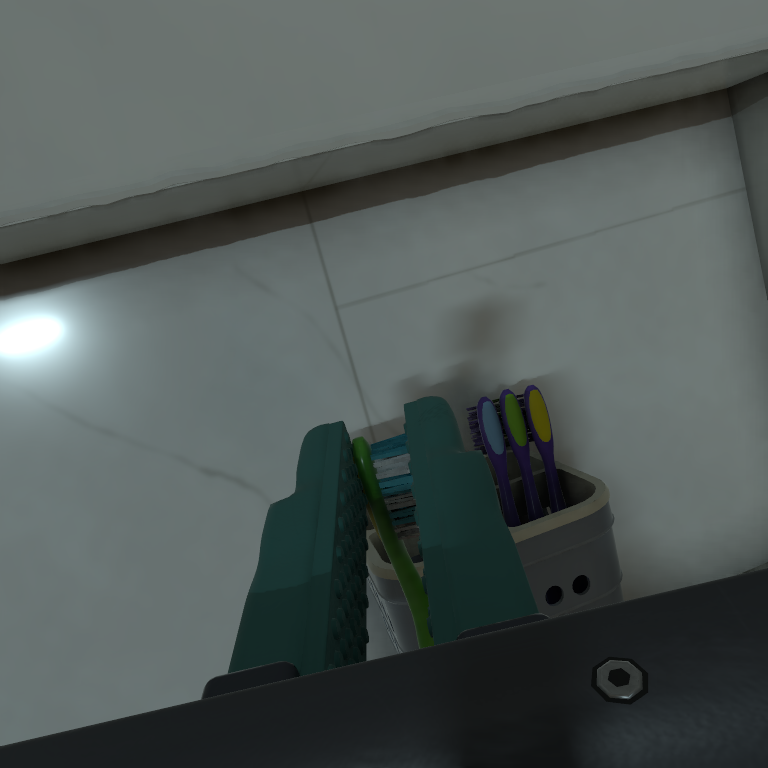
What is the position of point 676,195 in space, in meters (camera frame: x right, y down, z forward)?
(0.180, -0.116, 0.384)

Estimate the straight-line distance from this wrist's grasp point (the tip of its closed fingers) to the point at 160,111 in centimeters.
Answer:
15.1

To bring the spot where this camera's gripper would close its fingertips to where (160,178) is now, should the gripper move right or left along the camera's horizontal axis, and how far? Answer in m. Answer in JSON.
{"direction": "left", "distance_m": 0.079}

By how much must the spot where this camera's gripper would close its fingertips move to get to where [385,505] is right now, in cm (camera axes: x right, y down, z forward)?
(0.0, 1.4, -0.3)

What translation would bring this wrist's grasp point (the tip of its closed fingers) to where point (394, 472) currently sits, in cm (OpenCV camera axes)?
(0.2, 0.5, -0.7)

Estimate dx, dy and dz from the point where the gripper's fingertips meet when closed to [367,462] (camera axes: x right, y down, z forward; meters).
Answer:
(-0.004, 0.003, -0.008)

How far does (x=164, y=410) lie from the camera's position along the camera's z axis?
328mm

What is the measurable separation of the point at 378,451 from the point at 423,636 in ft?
0.181

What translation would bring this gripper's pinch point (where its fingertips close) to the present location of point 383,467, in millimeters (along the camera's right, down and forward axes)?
(0, 5, -5)

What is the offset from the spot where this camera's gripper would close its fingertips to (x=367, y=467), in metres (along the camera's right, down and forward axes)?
(-0.004, 0.004, -0.008)

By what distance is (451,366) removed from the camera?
1.182 ft

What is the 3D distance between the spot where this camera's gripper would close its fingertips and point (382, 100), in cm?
14.8

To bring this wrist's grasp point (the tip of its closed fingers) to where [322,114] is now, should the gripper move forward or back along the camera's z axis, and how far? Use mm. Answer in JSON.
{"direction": "forward", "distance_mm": 79}

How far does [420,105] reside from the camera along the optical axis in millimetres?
238

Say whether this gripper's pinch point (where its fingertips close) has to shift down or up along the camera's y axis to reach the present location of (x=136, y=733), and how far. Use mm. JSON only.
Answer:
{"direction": "down", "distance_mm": 21}

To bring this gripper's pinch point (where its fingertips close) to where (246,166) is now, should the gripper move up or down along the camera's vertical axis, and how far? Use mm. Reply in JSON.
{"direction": "up", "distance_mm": 94}

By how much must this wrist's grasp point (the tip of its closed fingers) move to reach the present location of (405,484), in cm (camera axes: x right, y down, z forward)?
(0.5, 0.9, -0.5)

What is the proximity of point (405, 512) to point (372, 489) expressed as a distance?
1.1 cm

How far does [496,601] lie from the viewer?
0.271 feet
